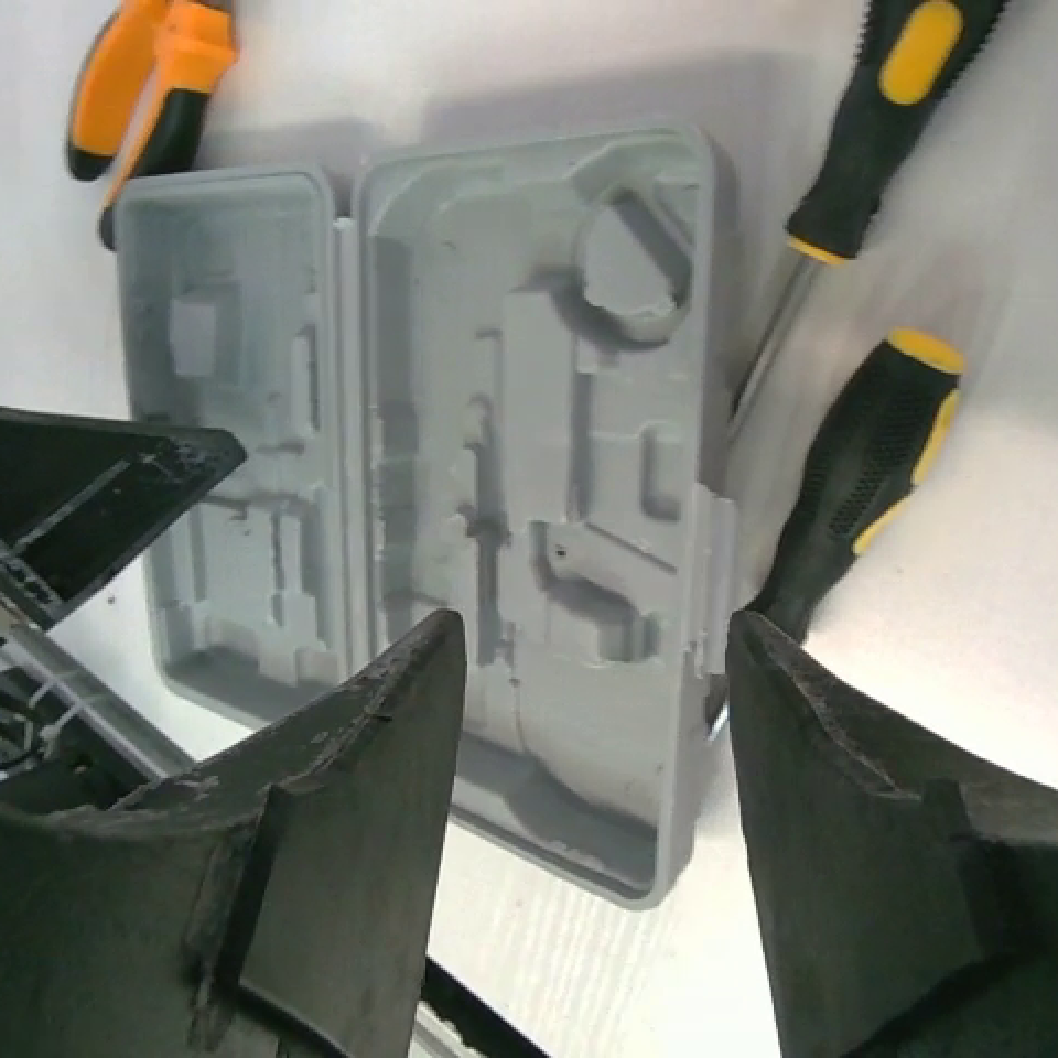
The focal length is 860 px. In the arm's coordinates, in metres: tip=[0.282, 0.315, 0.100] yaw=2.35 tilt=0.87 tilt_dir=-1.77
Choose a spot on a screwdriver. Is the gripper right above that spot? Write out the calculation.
Screwdriver: at (918, 42)
Spot straight below the gripper: (783, 533)
Offset right in the image ~ 0.030 m
Offset up in the image ~ 0.106 m
Image right, in the arm's axes = (cos(yaw), sin(yaw)) = (cos(2.35), sin(2.35)) = (-0.703, 0.711)
Image up, in the arm's axes = (-sin(yaw), cos(yaw)) = (-0.711, -0.703)
Move = offset right * image right + offset up * image up = 0.030 * (-0.703, 0.711) + 0.106 * (-0.711, -0.703) = (-0.096, -0.053) m
Goal = tip + move = (0.282, 0.315) + (-0.096, -0.053) = (0.186, 0.262) m
Length of the move = sqrt((-0.096)**2 + (-0.053)**2) = 0.110 m
Lined up (within 0.02 m)? 0.110 >= 0.02, so no
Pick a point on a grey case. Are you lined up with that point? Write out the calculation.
Grey case: at (461, 373)
Spot straight below the gripper: (783, 533)
Offset right in the image ~ -0.103 m
Offset up in the image ~ 0.039 m
Image right, in the arm's axes = (cos(yaw), sin(yaw)) = (cos(2.35), sin(2.35)) = (-0.703, 0.711)
Image up, in the arm's axes = (-sin(yaw), cos(yaw)) = (-0.711, -0.703)
Move = offset right * image right + offset up * image up = -0.103 * (-0.703, 0.711) + 0.039 * (-0.711, -0.703) = (0.045, -0.101) m
Goal = tip + move = (0.282, 0.315) + (0.045, -0.101) = (0.327, 0.214) m
Length of the move = sqrt(0.045**2 + (-0.101)**2) = 0.111 m
Lined up (within 0.02 m)? 0.111 >= 0.02, so no
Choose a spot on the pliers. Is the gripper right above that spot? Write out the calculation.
Pliers: at (179, 42)
Spot straight below the gripper: (783, 533)
Offset right in the image ~ -0.213 m
Offset up in the image ~ 0.147 m
Image right, in the arm's axes = (cos(yaw), sin(yaw)) = (cos(2.35), sin(2.35)) = (-0.703, 0.711)
Image up, in the arm's axes = (-sin(yaw), cos(yaw)) = (-0.711, -0.703)
Move = offset right * image right + offset up * image up = -0.213 * (-0.703, 0.711) + 0.147 * (-0.711, -0.703) = (0.045, -0.255) m
Goal = tip + move = (0.282, 0.315) + (0.045, -0.255) = (0.327, 0.060) m
Length of the move = sqrt(0.045**2 + (-0.255)**2) = 0.259 m
Lined up (within 0.02 m)? 0.259 >= 0.02, so no
